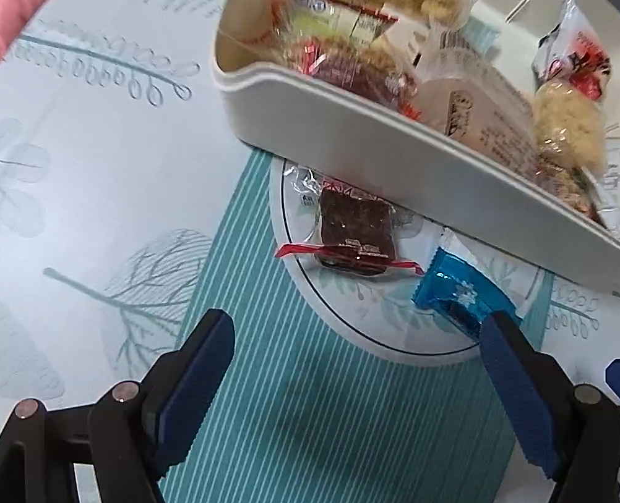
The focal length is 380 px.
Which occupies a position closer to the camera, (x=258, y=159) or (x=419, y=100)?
(x=419, y=100)

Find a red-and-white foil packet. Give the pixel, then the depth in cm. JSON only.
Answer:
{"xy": [572, 51], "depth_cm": 21.3}

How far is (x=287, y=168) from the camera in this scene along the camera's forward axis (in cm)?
20.9

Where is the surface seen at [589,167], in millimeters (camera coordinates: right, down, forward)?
(184, -53, 199)

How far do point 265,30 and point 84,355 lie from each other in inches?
7.45

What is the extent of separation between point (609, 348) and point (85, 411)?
0.321 m

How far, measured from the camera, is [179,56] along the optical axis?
8.46 inches

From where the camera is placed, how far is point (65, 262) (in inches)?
7.05

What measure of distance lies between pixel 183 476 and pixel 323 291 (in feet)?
0.415

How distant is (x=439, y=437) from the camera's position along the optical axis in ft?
0.627

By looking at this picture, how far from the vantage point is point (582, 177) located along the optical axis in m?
0.200

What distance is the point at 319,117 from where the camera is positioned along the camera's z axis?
14.0 cm

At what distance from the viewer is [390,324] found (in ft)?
0.661

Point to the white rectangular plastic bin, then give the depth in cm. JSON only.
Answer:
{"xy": [355, 131], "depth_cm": 14.0}

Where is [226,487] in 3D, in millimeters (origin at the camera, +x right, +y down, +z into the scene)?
(-47, 123, 168)

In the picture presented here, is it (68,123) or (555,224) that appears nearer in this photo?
(555,224)

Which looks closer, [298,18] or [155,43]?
[298,18]

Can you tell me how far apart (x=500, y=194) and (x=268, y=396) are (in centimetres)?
14.5

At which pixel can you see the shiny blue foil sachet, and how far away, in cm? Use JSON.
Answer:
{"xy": [460, 298], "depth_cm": 19.4}

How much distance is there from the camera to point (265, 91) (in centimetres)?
13.4
